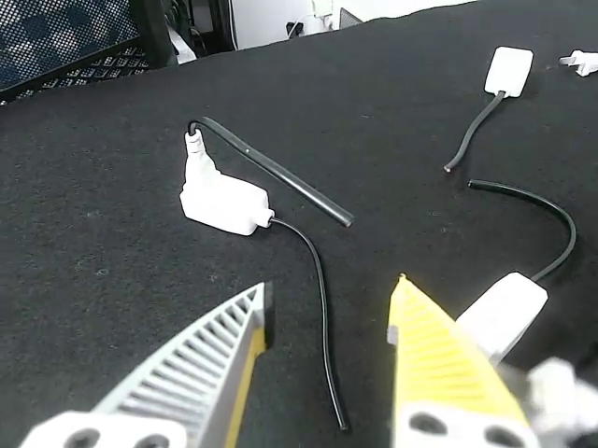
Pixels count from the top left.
Input: camera to the surface at (238,317) distance pls
Answer in centimeters.
Output: ~11.2 cm
Input: I'd like to know how much farther the surface at (126,110) is than the surface at (121,288) from where the camera is. Answer in centimeters.
Output: ~12.2 cm
Input: Please compare the surface at (206,360) and the surface at (291,49) and say which is nearer to the camera.
Output: the surface at (206,360)
Input: please estimate depth for the surface at (291,368)
Answer in centimeters.
Output: ~20.1 cm
Input: How far away from the viewer does the surface at (448,292) sit in centimeters?
Output: ~22.5 cm
Input: If I drew a straight line from the surface at (291,368) to the surface at (448,292), how long would it be in centimeters?
Output: ~9.2 cm
Input: Report the point-to-point distance between the surface at (121,288) and the surface at (206,360). Answer in centimeters.
Output: ~16.0 cm
Input: Q: distance between the surface at (291,49) and the surface at (126,110) in centimeters?
Output: ~16.9 cm
